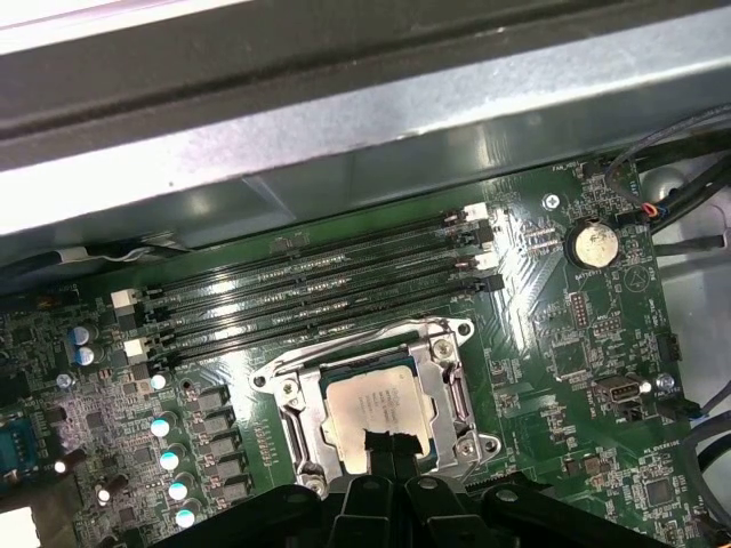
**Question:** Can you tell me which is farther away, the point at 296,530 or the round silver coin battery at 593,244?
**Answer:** the round silver coin battery at 593,244

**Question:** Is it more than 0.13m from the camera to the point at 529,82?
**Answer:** no

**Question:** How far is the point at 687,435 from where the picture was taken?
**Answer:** 19.7cm

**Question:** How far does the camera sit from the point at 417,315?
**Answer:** 20.4cm

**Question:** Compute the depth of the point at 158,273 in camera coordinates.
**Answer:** 19.8cm

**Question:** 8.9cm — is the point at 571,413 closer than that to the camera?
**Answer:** no

